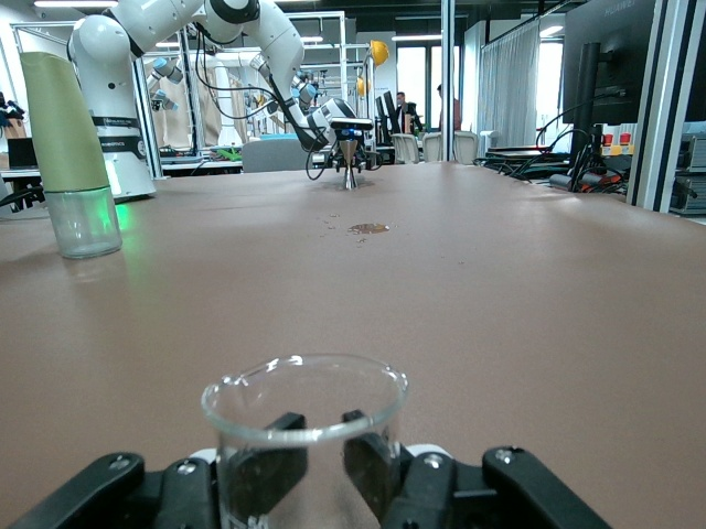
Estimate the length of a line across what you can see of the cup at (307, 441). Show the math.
True size ≈ 4.7 cm
Endpoints: (218, 441), (397, 441)
Size in the image = 397 - 218 = 179 px
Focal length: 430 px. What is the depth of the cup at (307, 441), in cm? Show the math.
Distance = focal length × true size / size in the image = 430 × 4.7 / 179 = 11.3 cm
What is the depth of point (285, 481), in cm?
10.6
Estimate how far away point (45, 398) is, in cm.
24.0
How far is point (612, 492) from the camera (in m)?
0.162
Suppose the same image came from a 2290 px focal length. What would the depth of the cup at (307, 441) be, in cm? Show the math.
Distance = focal length × true size / size in the image = 2290 × 4.7 / 179 = 60.1 cm
